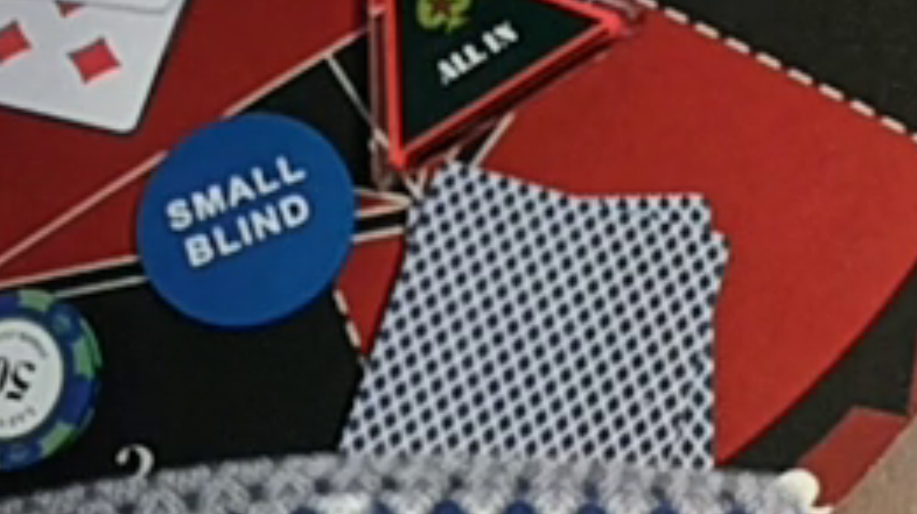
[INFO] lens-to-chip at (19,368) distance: 0.246 meters
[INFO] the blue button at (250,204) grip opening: 0.048 meters
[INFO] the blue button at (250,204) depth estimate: 0.251 meters
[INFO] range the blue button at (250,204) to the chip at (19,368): 0.061 meters
